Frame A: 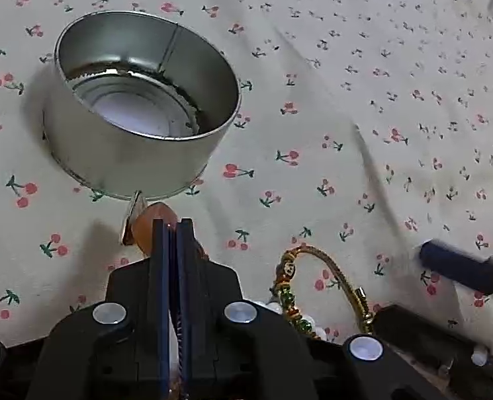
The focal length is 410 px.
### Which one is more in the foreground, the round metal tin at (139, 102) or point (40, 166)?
point (40, 166)

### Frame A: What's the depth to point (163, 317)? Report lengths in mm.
83

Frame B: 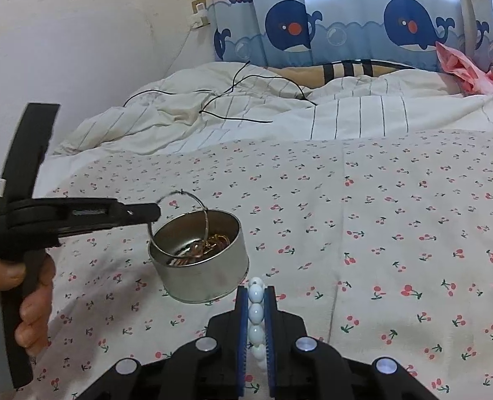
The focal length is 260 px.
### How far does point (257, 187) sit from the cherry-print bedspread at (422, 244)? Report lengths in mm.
255

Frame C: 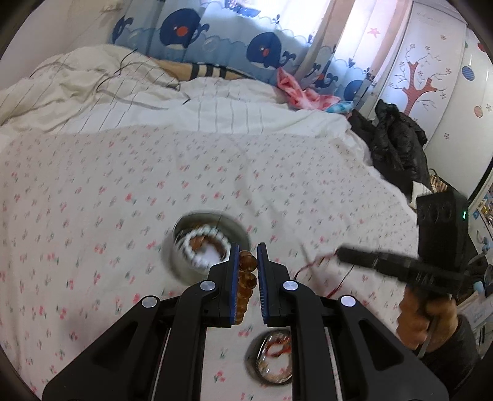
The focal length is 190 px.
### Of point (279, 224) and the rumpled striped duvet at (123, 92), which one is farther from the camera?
rumpled striped duvet at (123, 92)

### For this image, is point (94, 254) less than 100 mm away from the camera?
No.

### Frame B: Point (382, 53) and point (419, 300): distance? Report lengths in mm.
973

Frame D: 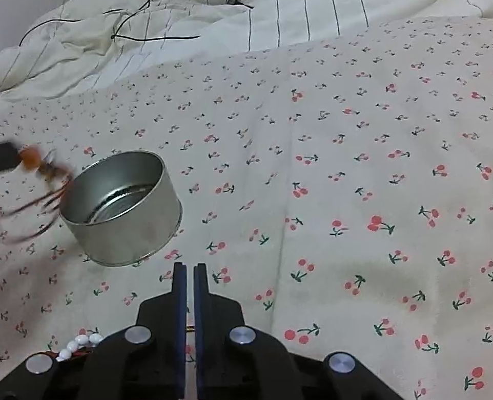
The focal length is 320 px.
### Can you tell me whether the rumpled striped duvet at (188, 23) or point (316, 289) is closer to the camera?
point (316, 289)

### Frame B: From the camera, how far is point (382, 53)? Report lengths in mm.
768

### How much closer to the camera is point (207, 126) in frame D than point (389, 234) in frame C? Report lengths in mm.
66

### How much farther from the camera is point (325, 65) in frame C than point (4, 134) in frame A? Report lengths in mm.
649

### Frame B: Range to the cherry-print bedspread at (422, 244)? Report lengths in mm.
206

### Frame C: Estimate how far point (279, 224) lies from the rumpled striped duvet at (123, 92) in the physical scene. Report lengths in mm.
654

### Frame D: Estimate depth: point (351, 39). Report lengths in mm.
403

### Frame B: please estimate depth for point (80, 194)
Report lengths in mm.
475

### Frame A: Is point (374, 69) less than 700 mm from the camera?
Yes.

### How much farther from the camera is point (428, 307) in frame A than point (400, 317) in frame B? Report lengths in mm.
91

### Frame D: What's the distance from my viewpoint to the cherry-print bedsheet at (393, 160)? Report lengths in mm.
232

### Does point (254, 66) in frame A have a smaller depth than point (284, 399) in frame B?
No.

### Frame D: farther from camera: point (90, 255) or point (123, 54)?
point (123, 54)

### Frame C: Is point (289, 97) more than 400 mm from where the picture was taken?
Yes.

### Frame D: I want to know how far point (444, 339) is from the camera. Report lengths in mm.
142

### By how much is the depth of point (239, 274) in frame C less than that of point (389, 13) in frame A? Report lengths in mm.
325

